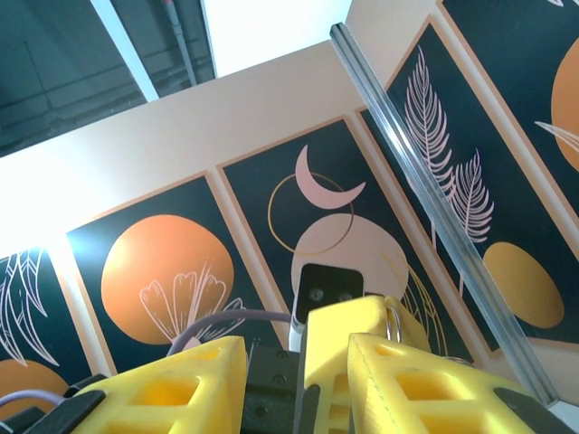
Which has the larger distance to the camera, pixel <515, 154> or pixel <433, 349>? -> pixel <433, 349>
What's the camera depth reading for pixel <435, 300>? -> 0.771m
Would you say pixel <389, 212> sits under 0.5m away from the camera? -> no
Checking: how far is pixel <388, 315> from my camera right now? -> 0.124m
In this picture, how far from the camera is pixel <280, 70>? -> 0.850m
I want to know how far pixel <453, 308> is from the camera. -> 0.769m
